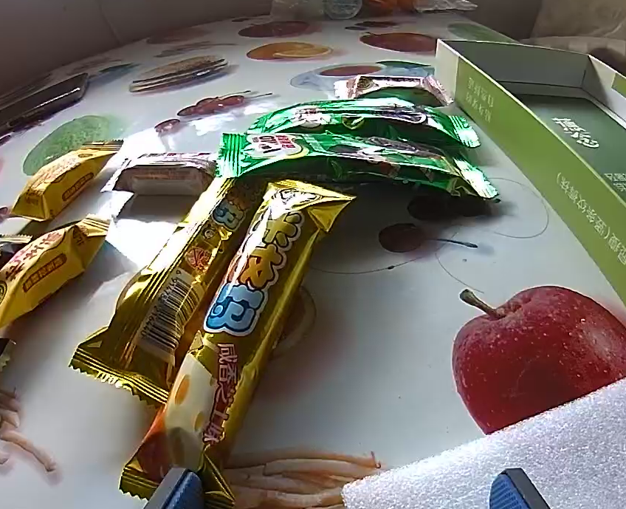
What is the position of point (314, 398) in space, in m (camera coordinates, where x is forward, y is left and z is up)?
(0.140, 0.000, -0.046)

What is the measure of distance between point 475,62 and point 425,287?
232 mm

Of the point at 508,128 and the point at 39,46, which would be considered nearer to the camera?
the point at 508,128

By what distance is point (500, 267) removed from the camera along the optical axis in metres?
0.178

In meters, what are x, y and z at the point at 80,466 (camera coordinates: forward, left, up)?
(0.125, 0.079, -0.065)

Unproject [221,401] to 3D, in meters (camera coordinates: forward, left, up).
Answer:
(0.121, 0.026, -0.040)

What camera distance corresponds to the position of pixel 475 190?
0.206 m

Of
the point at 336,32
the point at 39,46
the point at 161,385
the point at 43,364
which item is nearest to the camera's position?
the point at 161,385

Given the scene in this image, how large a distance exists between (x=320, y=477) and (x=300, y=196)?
10.0 cm

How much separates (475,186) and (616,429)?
0.130 m

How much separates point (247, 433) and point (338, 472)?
31 mm

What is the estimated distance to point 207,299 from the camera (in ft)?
0.510

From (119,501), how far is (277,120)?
0.215m

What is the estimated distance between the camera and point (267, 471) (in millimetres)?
122

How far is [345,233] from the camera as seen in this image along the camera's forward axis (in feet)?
0.648

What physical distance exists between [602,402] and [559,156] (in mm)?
122

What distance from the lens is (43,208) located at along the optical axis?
0.219 m

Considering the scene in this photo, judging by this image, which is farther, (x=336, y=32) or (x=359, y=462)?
(x=336, y=32)

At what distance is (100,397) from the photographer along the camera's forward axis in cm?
14.4

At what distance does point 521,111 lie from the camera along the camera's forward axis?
0.217m

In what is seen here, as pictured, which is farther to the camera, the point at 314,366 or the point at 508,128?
the point at 508,128

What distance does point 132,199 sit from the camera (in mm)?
235

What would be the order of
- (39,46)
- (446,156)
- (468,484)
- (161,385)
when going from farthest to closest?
(39,46), (446,156), (161,385), (468,484)
